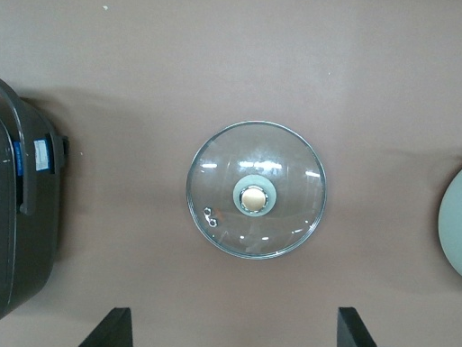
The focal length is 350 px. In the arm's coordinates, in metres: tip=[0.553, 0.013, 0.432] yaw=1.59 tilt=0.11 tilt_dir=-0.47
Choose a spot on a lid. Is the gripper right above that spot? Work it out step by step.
Lid: pixel (256, 179)
Spot straight below the gripper: (265, 171)
Gap right in the picture ≈ -0.014 m
Gap up in the picture ≈ -0.008 m
Picture right, in the arm's axes = (cos(yaw), sin(yaw)) = (cos(1.59), sin(1.59)) = (-0.019, 1.000)
Picture up, in the arm's axes = (-sin(yaw), cos(yaw)) = (-1.000, -0.019)
Move = gap right × picture right + gap up × picture up = -0.014 × (-0.019, 1.000) + (-0.008) × (-1.000, -0.019) = (0.008, -0.014) m
Goal = tip + move = (0.553, 0.013) + (0.008, -0.014) = (0.561, -0.001) m
Length of the move = √(0.008² + (-0.014)²) = 0.016 m
Lined up (within 0.02 m)? 0.016 < 0.02, so yes
